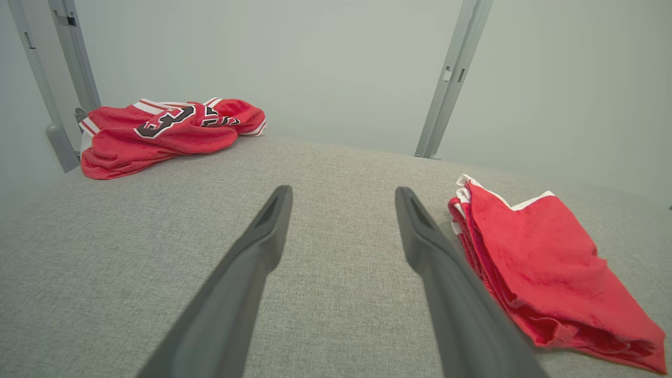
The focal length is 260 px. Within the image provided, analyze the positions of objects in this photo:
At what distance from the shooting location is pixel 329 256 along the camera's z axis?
24.1 cm

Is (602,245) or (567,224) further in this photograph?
(602,245)

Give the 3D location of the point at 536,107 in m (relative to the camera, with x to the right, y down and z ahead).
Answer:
(0.581, -0.209, 0.720)

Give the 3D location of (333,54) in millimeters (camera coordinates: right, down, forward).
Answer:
(-1, -328, 664)

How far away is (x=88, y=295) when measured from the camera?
18.5cm

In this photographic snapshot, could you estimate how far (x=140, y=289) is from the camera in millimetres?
194

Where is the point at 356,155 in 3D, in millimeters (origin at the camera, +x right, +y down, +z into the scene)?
(38, -44, 439)

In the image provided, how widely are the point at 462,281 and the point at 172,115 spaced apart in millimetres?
385

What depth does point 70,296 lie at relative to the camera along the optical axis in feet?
0.598

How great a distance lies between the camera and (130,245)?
22.5 cm

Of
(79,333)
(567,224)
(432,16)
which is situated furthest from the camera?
(432,16)

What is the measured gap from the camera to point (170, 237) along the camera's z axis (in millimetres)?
238

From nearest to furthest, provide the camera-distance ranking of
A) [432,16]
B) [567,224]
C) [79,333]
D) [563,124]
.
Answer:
[79,333], [567,224], [432,16], [563,124]

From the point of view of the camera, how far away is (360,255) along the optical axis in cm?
24.6

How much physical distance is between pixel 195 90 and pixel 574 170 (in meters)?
1.203

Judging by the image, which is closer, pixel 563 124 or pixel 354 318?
pixel 354 318

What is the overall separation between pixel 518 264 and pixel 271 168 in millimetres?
297

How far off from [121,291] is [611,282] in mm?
423

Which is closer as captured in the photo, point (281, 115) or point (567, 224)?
point (567, 224)

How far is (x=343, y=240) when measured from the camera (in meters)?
0.259

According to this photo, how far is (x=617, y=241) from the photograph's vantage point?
32.2cm

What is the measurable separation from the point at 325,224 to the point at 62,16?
0.887m

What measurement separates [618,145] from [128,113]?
49.14 inches
